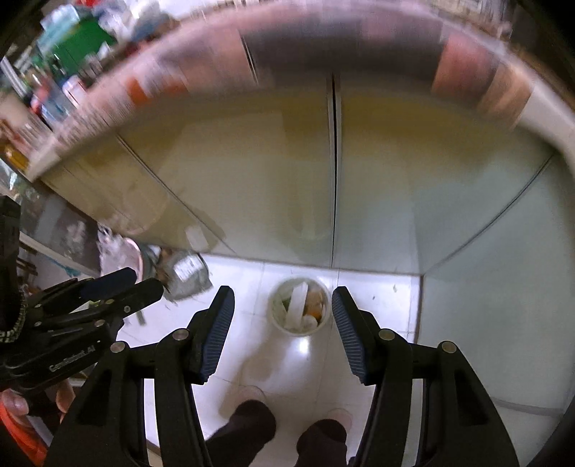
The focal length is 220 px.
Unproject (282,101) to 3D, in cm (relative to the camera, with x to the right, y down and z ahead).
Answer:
(0.1, -11.8, 16.6)

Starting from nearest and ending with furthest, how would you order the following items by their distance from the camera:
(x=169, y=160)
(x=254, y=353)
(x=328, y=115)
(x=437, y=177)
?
(x=328, y=115) → (x=437, y=177) → (x=169, y=160) → (x=254, y=353)

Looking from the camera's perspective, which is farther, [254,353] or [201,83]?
[254,353]

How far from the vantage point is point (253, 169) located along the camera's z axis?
0.29m

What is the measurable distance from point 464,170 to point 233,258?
0.83m

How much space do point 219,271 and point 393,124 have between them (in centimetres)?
82.7

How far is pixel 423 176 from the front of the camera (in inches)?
9.00

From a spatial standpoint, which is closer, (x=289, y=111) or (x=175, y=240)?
(x=289, y=111)

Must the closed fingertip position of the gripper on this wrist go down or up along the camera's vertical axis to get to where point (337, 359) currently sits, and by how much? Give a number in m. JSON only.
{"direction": "down", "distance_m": 0.389}

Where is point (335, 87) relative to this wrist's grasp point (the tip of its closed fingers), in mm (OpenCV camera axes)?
(41, -152, 8)

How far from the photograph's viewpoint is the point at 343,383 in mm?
626

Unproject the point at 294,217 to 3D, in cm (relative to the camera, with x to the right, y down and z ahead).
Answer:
(2.6, -3.7, 42.0)

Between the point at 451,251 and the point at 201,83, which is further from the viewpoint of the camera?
the point at 451,251

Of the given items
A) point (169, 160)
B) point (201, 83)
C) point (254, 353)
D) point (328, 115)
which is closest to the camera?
point (201, 83)

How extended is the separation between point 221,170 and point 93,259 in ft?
3.02

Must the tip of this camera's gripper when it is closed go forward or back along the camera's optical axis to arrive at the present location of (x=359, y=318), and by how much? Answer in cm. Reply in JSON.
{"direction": "back", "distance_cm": 4.3}

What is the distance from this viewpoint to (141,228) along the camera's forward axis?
68.0 cm

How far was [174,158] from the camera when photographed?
28.3 centimetres

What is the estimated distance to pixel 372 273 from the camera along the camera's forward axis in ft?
2.49

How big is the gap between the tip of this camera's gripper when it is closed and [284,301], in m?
0.60

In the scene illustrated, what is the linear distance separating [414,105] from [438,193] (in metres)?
0.16

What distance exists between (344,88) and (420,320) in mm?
797

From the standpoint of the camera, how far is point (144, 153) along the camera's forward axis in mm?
272

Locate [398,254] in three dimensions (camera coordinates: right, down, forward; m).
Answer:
(0.305, 0.045, 0.514)

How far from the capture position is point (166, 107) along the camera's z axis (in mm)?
173

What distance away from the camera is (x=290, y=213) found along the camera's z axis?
0.40m
